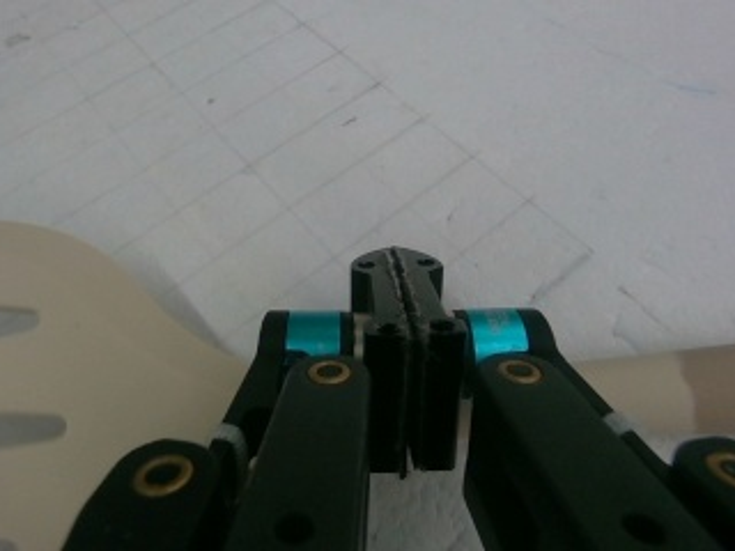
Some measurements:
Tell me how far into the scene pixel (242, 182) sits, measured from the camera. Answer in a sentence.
It's about 135mm away.

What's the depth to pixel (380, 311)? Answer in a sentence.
That's 80mm.

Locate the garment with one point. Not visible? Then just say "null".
null

